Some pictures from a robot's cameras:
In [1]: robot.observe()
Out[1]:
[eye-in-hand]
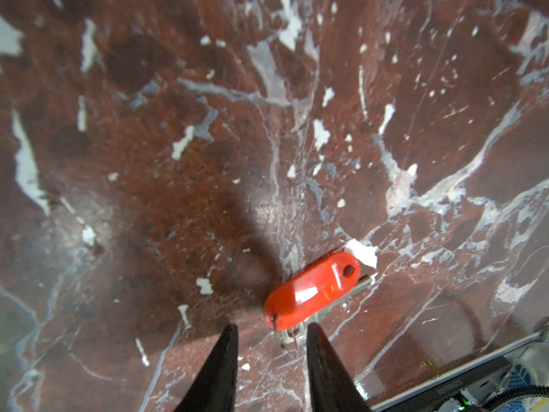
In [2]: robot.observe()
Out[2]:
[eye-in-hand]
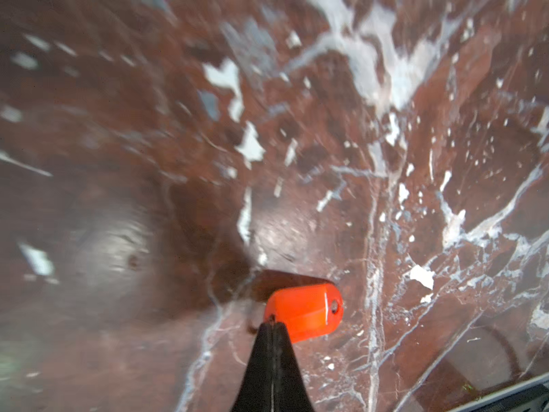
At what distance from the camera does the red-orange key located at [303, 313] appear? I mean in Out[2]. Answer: 111 millimetres
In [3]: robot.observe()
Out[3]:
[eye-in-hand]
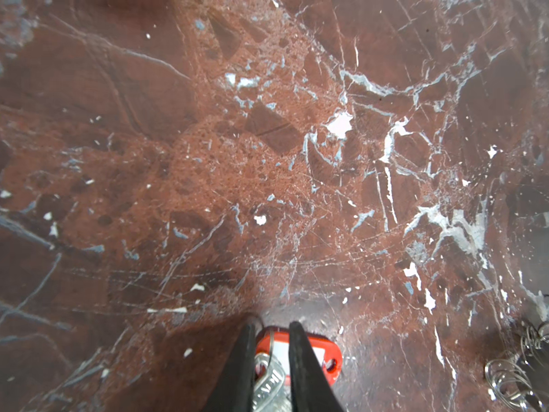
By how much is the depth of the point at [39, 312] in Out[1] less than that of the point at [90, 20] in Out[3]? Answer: 33 millimetres
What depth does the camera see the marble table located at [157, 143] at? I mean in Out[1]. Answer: 64 millimetres
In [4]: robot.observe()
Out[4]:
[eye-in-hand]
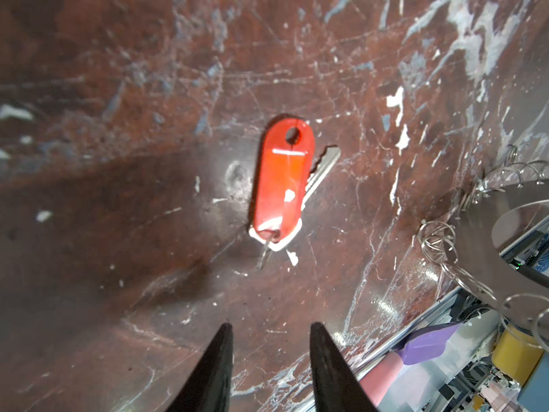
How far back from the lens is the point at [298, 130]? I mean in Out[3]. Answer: 136 millimetres
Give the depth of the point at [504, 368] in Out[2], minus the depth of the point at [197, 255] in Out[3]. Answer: 124 millimetres
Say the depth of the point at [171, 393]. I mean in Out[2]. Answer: 116 millimetres
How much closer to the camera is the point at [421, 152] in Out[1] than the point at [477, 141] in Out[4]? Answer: 63 millimetres
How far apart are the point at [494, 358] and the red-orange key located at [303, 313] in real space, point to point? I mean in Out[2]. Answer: 233 millimetres
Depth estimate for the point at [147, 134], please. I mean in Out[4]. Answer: 68 millimetres
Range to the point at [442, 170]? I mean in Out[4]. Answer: 158 millimetres
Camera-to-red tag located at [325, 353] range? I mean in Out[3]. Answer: 121 millimetres
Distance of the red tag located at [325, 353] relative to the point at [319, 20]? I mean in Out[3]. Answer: 189 millimetres
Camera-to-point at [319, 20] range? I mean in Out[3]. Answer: 153 millimetres
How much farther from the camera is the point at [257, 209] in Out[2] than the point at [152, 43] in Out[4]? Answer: 38 millimetres
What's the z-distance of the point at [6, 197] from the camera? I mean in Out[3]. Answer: 87 millimetres
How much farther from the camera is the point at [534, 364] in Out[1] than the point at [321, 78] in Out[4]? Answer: 198 millimetres
